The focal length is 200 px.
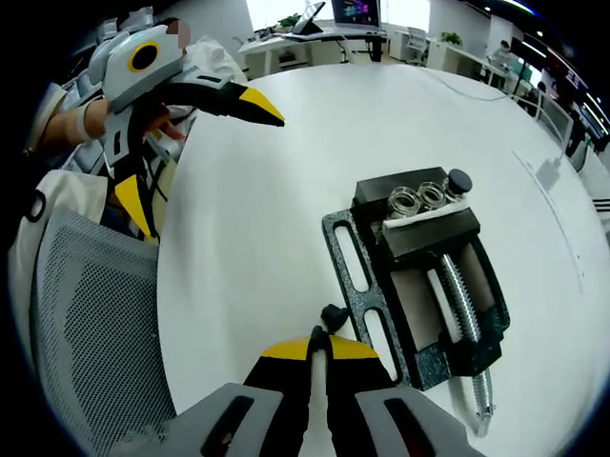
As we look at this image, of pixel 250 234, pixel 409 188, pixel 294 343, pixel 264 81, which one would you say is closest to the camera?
pixel 294 343

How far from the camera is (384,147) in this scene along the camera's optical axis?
8.41 inches

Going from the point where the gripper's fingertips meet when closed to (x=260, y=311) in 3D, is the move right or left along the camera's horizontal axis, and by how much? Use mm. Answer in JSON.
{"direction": "left", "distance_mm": 47}

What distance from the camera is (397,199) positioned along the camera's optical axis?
121 millimetres

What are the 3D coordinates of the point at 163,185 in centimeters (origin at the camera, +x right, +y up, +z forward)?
(-132.5, 49.0, 134.4)

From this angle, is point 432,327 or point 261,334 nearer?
point 432,327

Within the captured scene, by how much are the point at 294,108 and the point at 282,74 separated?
247mm

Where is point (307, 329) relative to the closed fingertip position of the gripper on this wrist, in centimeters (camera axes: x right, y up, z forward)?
(-1.0, -0.3, 1.2)

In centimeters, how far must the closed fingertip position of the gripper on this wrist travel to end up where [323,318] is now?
1.2

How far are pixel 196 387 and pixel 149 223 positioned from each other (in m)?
0.141

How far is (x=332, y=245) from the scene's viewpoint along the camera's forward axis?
159 mm

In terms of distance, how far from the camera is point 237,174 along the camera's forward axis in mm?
216

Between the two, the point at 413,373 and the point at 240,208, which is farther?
the point at 240,208

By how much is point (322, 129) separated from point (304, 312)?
0.224 metres

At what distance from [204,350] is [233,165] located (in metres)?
0.209

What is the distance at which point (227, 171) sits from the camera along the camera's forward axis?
221 millimetres

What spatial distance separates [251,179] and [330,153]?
0.093 meters

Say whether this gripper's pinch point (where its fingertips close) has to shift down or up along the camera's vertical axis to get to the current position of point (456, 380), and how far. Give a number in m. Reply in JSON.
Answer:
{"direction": "down", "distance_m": 0.049}

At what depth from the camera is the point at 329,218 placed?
16.9 cm

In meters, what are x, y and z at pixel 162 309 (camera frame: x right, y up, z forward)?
(-0.154, -0.069, 0.152)

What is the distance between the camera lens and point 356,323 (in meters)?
0.131

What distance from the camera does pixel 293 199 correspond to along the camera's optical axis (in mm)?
190

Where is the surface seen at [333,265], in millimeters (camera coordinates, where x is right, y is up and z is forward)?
(14, -19, 157)

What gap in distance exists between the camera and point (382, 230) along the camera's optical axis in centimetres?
11.8

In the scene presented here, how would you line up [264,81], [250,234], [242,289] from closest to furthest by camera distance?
1. [242,289]
2. [250,234]
3. [264,81]

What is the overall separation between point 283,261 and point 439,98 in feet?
1.456
